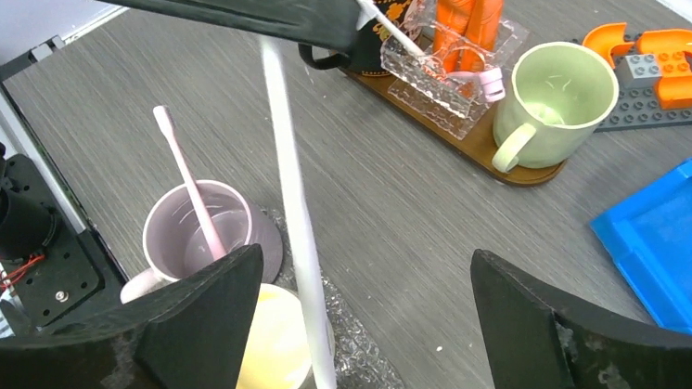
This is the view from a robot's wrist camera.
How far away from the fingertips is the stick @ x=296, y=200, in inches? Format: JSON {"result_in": 1.3}
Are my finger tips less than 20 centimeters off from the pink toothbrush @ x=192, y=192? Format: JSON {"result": false}
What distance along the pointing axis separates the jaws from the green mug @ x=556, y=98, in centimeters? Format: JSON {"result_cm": 25.4}
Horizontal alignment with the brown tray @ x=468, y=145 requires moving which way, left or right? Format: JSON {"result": "right"}
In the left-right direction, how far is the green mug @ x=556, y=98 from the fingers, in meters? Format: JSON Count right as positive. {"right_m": 0.184}
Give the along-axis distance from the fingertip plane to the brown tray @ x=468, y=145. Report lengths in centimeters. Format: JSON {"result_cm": 23.5}
